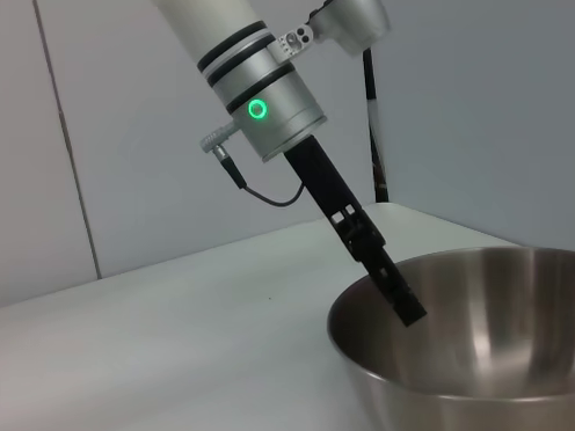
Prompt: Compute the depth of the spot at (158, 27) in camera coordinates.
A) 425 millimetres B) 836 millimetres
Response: B

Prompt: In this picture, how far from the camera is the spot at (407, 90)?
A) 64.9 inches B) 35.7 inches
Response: B

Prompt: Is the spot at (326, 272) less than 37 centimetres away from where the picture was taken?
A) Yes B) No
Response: B

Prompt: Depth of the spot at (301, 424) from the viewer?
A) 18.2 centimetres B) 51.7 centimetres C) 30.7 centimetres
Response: B

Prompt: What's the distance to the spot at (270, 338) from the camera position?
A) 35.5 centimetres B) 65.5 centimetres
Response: B

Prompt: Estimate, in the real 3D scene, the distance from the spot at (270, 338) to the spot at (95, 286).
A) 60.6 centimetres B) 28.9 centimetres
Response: B

